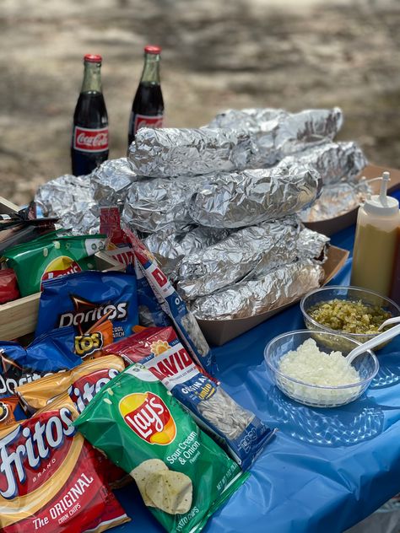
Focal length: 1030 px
[request] What would you say the width of the glass coca-cola bottle seen at (89, 121) is?
[reply] 0.05 meters
[request] Need depth of the green chip bag seen at (160, 450) from the camera.
[reply] 1.04 meters
[request] camera to the cardboard tray seen at (246, 324) distance pls
[reply] 1.31 meters
[request] How long is the glass coca-cola bottle seen at (89, 121) from one end to the other?
[reply] 0.18 meters
